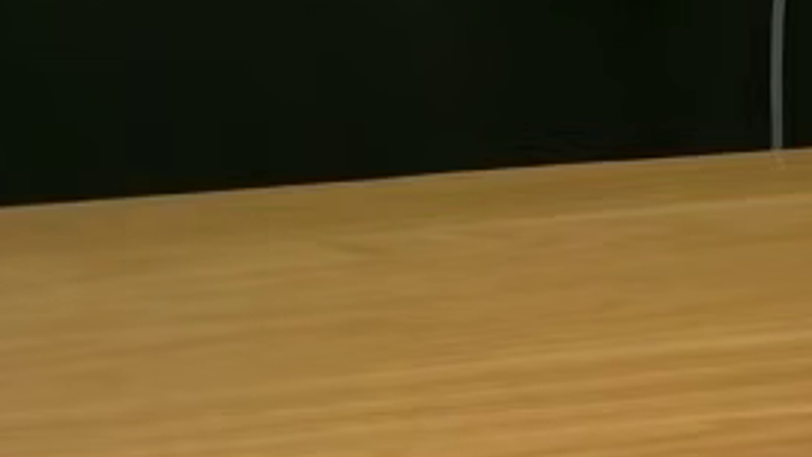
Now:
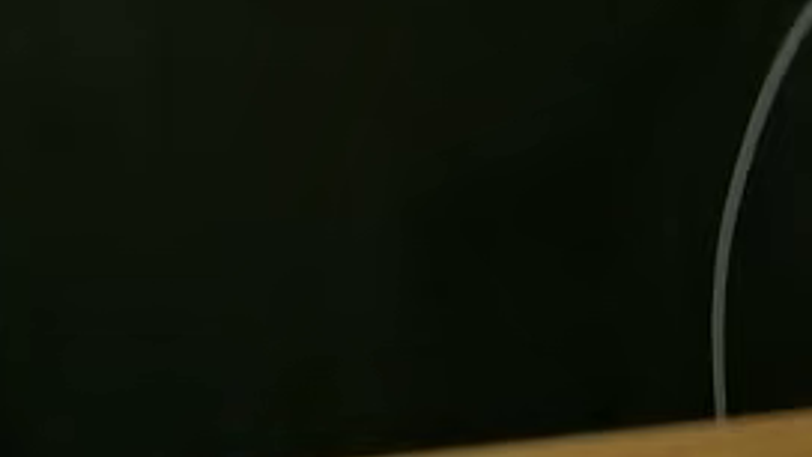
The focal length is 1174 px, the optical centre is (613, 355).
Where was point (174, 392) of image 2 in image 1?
[247, 140]
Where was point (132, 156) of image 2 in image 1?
out of view
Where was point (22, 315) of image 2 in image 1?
[109, 49]
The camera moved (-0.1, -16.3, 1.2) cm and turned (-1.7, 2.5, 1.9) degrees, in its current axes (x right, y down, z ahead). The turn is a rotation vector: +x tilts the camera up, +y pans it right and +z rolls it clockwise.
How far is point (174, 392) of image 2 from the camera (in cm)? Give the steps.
Match in image 1: (247, 140)
Lens distortion: small
Without the rotation = (247, 140) rotated by (1.7, -2.5, -1.9) degrees = (180, 114)
Parallax in y = 114 − 392 = -278 px
Pixels from centre = 114 − 355 = -241 px
Depth = (focal length × move down − pixels from centre × move ahead) / parallax = (1174 × (-16.3) − (-241) × 1.2) / (-278) = (-19136.2 − (-289.2)) / (-278) = -18847 / (-278) = 67.8 cm
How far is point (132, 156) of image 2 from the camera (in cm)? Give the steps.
Match in image 1: out of view, so can't triangulate
Depth ≈ 59.6 cm
